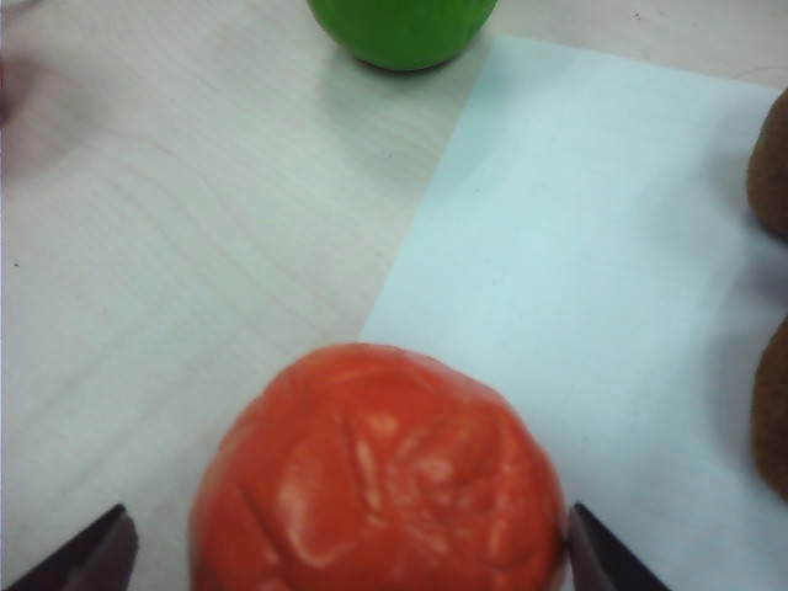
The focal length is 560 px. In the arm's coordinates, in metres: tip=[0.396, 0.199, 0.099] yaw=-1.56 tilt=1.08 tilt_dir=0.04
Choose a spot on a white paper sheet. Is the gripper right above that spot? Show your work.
White paper sheet: pixel (586, 265)
Where the gripper would land: (348, 511)
Offset right in the picture ≈ 0.065 m
Offset up in the picture ≈ 0.088 m
Picture right, in the arm's axes = (cos(yaw), sin(yaw)) = (cos(-1.56), sin(-1.56)) = (0.011, -1.000)
Picture up, in the arm's axes = (-sin(yaw), cos(yaw)) = (1.000, 0.011)
Move = offset right × picture right + offset up × picture up = 0.065 × (0.011, -1.000) + 0.088 × (1.000, 0.011) = (0.089, -0.064) m
New position = tip + move = (0.396, 0.199) + (0.089, -0.064) = (0.485, 0.135) m
Length of the move = √(0.089² + (-0.064)²) = 0.110 m
Lined up (within 0.02 m)? 0.110 ≥ 0.02, so no
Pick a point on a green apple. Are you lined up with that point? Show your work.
Green apple: pixel (389, 33)
Where the gripper would land: (348, 511)
Offset right in the picture ≈ 0.000 m
Offset up in the picture ≈ 0.166 m
Picture right, in the arm's axes = (cos(yaw), sin(yaw)) = (cos(-1.56), sin(-1.56)) = (0.011, -1.000)
Picture up, in the arm's axes = (-sin(yaw), cos(yaw)) = (1.000, 0.011)
Move = offset right × picture right + offset up × picture up = 0.000 × (0.011, -1.000) + 0.166 × (1.000, 0.011) = (0.166, 0.002) m
New position = tip + move = (0.396, 0.199) + (0.166, 0.002) = (0.562, 0.201) m
Length of the move = √(0.166² + 0.002²) = 0.166 m
Lined up (within 0.02 m)? 0.166 ≥ 0.02, so no
